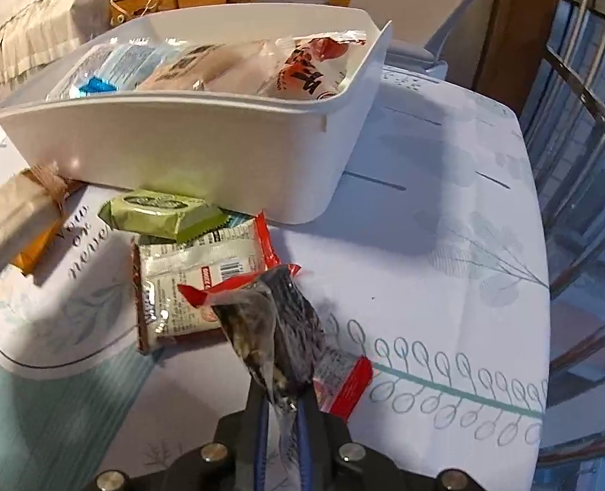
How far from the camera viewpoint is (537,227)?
218 millimetres

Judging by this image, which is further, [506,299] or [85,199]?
[85,199]

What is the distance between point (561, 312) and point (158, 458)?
126.9 centimetres

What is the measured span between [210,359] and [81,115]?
16.6 cm

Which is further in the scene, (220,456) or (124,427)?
(124,427)

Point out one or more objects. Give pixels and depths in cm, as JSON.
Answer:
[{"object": "white red-edged packet", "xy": [191, 283], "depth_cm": 15.9}, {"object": "bin", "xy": [191, 140], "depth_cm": 16.0}, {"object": "table", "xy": [445, 260], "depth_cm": 19.3}, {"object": "green packet", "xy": [163, 215], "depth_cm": 16.9}]

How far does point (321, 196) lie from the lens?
0.184 meters

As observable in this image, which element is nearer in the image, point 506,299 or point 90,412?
point 90,412

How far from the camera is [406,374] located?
150 mm

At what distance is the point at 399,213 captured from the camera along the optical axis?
0.705 feet

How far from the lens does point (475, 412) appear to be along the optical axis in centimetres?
13.7

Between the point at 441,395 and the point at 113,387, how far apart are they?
0.547 ft

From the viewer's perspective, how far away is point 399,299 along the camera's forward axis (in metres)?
0.176

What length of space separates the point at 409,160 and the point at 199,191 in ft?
0.523

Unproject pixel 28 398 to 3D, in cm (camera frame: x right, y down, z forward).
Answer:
(-15.9, 8.2, 13.2)

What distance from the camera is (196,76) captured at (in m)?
0.181

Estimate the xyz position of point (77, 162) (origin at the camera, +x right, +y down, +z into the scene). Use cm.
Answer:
(-16.7, -7.0, 21.0)

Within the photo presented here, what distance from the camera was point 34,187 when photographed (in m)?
0.142
